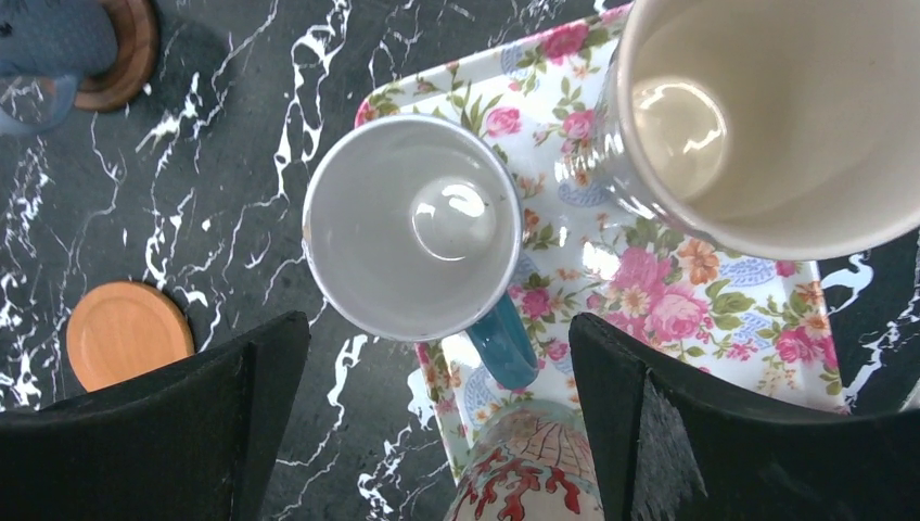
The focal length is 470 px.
**Question:** Direction in the image for moving the beige mug seen at (755, 149) to the floral tray seen at (723, 308)? Answer up or down.
**Answer:** down

**Question:** The dark coaster seen at (110, 89) must be brought in line with the gripper. Does it move left or right in the image?
**Answer:** right

**Question:** Along the horizontal axis of the image, is the floral tray seen at (723, 308) left or right of the dark coaster seen at (110, 89)?
**Answer:** right

**Question:** Compared to the blue mug seen at (59, 43), does the floral tray seen at (723, 308) lie to the left or the right in this wrist-camera image?
**Answer:** right

**Question:** gripper needs to line up with the beige mug seen at (755, 149). which way should it move sideways, left or right?
**Answer:** right

**Question:** Judging by the image, which way, down or up, should the floral tray seen at (723, 308) go to reach the dark coaster seen at (110, 89)?
**Answer:** up

